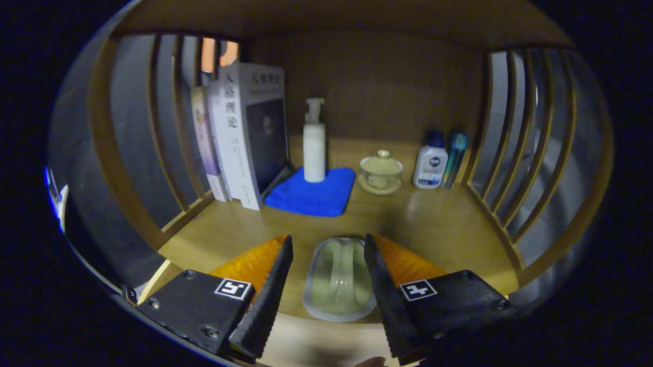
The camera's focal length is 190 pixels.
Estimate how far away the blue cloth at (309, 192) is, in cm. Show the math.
True size ≈ 14.2 cm
Opposite edges: (271, 192), (350, 192)
Size in pixels = 350 - 271 = 79 px
Distance from the camera = focal length * true size / size in pixels = 190 * 14.2 / 79 = 34.2 cm
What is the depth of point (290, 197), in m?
0.316
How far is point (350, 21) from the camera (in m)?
0.241
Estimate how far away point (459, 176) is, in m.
0.376
